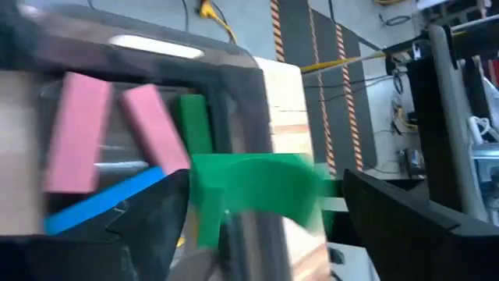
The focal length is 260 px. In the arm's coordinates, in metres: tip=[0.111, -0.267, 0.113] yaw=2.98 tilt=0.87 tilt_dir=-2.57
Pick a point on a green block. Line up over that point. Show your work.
Green block: pixel (249, 191)
Where the gripper would land: (273, 181)
Offset right in the picture ≈ -0.009 m
Offset up in the picture ≈ -0.003 m
Picture right, in the arm's axes = (cos(yaw), sin(yaw)) = (cos(2.98), sin(2.98)) = (-0.987, 0.161)
Picture up, in the arm's axes = (-sin(yaw), cos(yaw)) = (-0.161, -0.987)
Move = offset right · picture right + offset up · picture up = -0.009 · (-0.987, 0.161) + (-0.003) · (-0.161, -0.987) = (0.009, 0.002) m
New position = tip + move = (0.111, -0.267) + (0.009, 0.002) = (0.120, -0.265) m
Distance to move = √(0.009² + 0.002²) = 0.009 m
Lined up to begin with (within 0.02 m)? 0.009 < 0.02, so yes
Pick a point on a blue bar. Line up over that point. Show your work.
Blue bar: pixel (101, 200)
Where the gripper would land: (273, 181)
Offset right in the picture ≈ -0.042 m
Offset up in the picture ≈ -0.012 m
Picture right, in the arm's axes = (cos(yaw), sin(yaw)) = (cos(2.98), sin(2.98)) = (-0.987, 0.161)
Picture up, in the arm's axes = (-sin(yaw), cos(yaw)) = (-0.161, -0.987)
Move = offset right · picture right + offset up · picture up = -0.042 · (-0.987, 0.161) + (-0.012) · (-0.161, -0.987) = (0.043, 0.005) m
New position = tip + move = (0.111, -0.267) + (0.043, 0.005) = (0.154, -0.262) m
Distance to move = √(0.043² + 0.005²) = 0.043 m
Lined up to begin with (within 0.02 m)? 0.043 ≥ 0.02, so no
